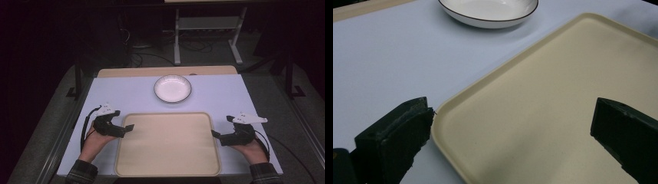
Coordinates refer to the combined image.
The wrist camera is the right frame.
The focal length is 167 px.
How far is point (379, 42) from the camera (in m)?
0.25
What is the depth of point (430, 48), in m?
0.26
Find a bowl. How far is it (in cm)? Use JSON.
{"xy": [488, 10], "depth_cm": 33.5}
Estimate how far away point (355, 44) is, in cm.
24.8
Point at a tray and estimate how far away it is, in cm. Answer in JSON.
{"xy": [547, 96], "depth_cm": 21.3}
